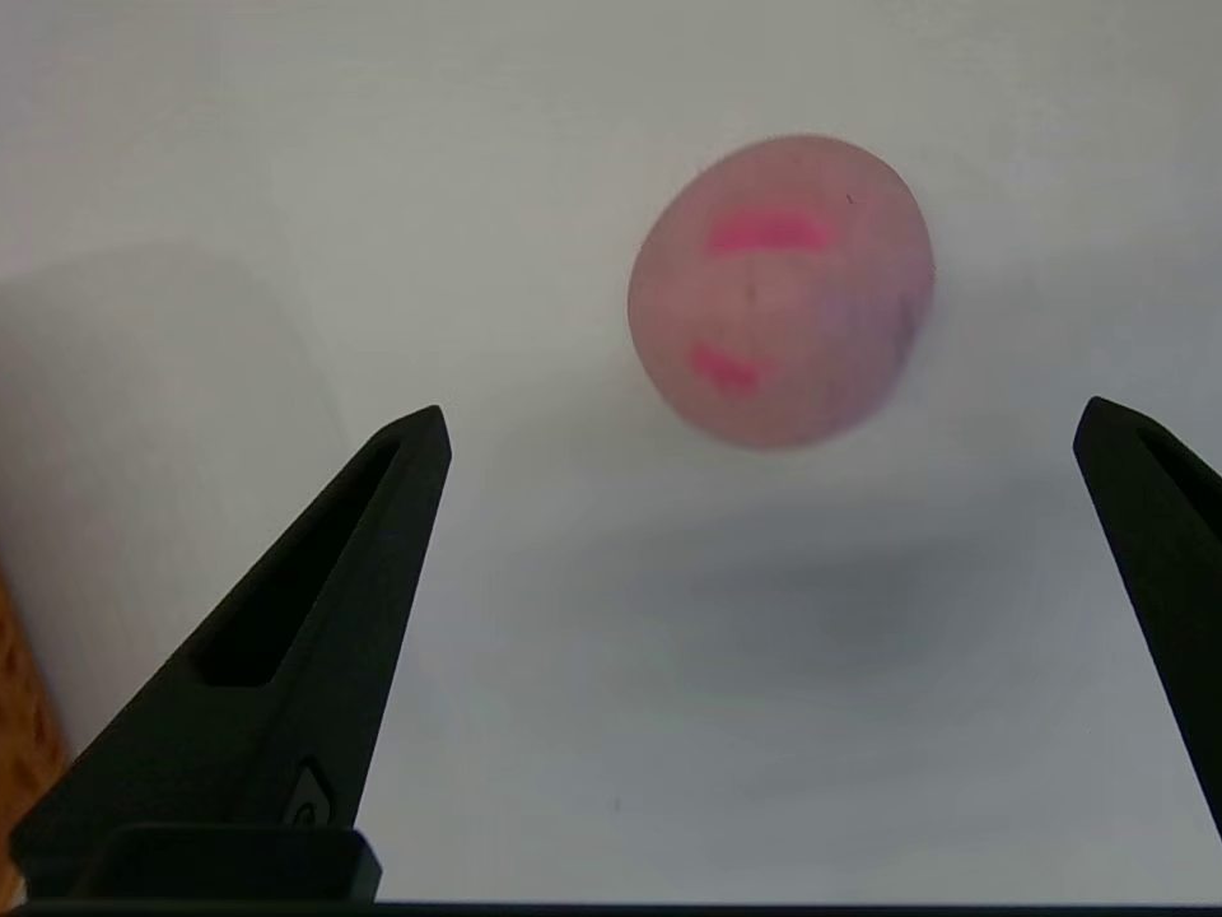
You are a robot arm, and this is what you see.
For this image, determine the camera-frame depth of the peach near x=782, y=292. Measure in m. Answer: approx. 0.209 m
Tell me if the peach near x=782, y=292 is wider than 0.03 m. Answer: yes
